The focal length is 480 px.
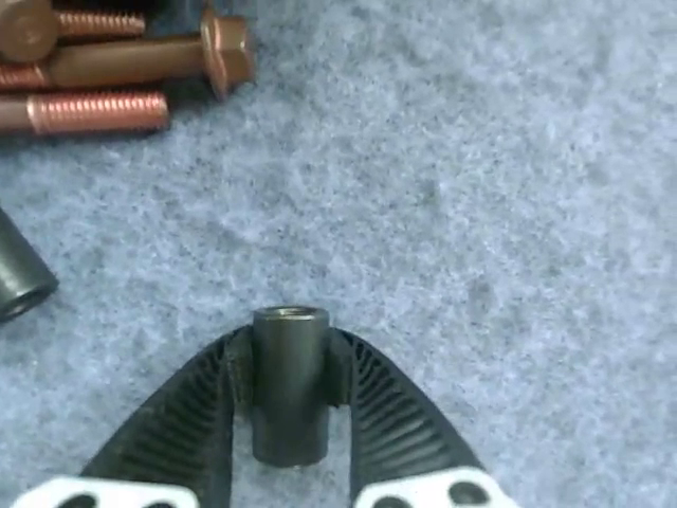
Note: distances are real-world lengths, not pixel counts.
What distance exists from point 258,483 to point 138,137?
93mm

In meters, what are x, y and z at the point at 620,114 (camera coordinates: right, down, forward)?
(0.076, -0.034, 0.128)

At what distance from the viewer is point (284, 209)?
12.3 cm

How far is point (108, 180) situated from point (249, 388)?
0.203 ft

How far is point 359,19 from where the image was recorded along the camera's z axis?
12.3 cm

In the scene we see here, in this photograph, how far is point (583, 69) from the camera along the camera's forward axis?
12.7 cm

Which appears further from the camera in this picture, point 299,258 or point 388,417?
point 299,258

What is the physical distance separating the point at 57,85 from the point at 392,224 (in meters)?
0.086

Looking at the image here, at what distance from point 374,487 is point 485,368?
62mm

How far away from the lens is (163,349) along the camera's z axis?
0.396 feet

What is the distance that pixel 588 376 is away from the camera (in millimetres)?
129

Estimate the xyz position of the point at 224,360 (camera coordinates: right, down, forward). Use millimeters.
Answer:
(-23, 25, 104)

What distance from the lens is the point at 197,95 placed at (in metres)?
0.121

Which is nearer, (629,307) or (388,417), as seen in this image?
(388,417)

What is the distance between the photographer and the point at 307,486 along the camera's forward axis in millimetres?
126

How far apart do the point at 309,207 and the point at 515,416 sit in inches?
3.04

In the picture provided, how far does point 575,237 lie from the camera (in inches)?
5.02

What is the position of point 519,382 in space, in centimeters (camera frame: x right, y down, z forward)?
(4.9, 3.7, 12.8)

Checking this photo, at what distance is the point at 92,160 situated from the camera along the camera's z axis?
0.393ft

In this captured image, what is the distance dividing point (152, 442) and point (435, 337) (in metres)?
0.072

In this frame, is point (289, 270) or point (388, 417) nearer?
point (388, 417)
